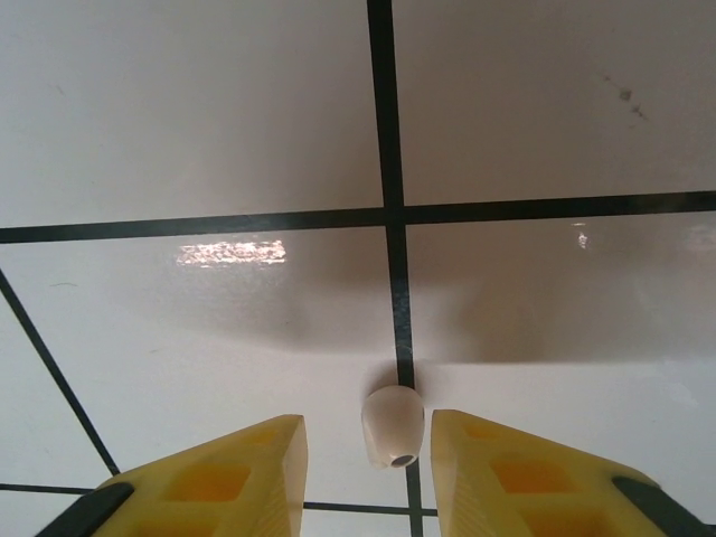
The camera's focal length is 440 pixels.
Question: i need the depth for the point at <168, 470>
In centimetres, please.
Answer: around 6.7 centimetres

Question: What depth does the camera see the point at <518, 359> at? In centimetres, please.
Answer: around 10.3 centimetres

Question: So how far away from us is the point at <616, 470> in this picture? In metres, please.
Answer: around 0.064 metres

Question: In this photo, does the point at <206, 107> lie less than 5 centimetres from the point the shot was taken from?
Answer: no

